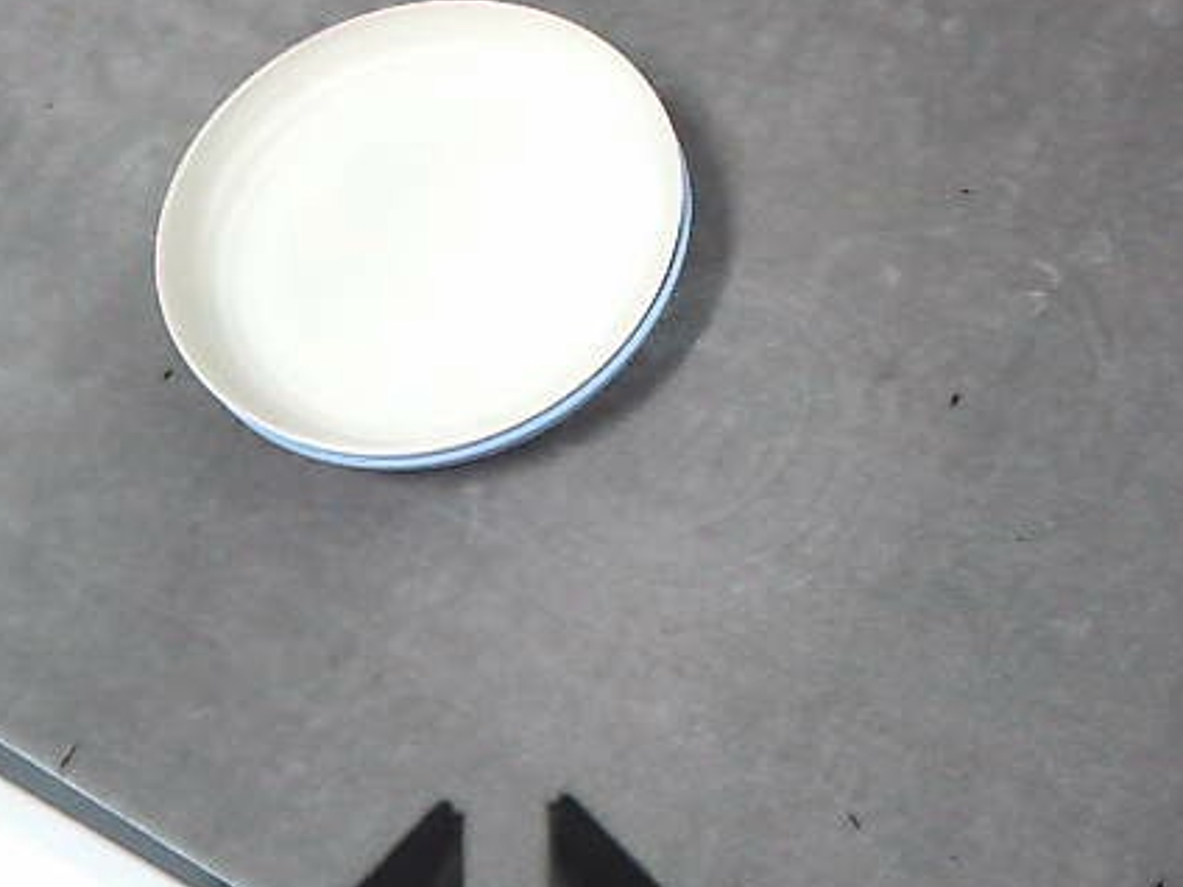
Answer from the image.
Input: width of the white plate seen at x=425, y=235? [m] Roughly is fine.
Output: 0.20 m
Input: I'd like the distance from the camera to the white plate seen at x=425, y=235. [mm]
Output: 495 mm
